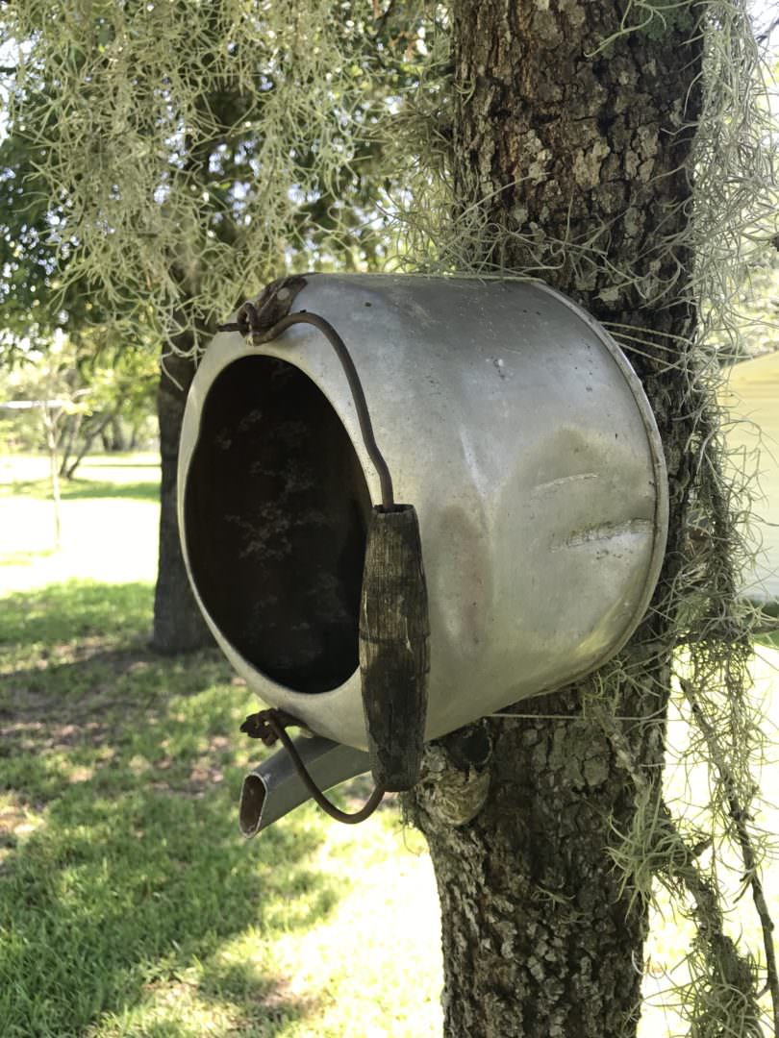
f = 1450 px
Measured across, the vintage kettle at (x=469, y=515) comes to 21.9 cm.
Of the kettle spout at (x=287, y=782) and the wooden handle at (x=394, y=648), the one farther from the camera is the kettle spout.
A gripper closing on the kettle spout at (x=287, y=782) needs an opening of about 2.6 cm.
Measured across, the wooden handle at (x=394, y=648) comes to 2.7 cm.
In the real world, the longest dimension of the wooden handle at (x=394, y=648) is about 11.1 cm.
